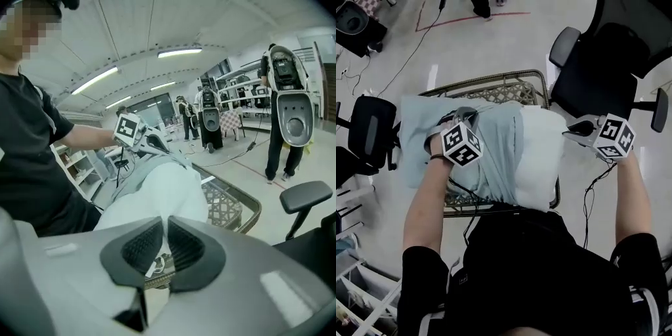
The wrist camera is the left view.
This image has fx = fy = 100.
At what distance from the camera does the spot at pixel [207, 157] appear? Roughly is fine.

That's 208 cm.

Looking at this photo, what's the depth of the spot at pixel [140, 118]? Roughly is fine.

Maybe 28 cm.

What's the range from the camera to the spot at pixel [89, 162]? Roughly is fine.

Somewhere near 234 cm.

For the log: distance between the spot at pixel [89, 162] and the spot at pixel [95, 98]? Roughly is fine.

It's about 269 cm.

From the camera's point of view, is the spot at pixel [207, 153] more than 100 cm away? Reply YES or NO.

YES

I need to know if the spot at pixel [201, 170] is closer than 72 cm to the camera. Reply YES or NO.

YES

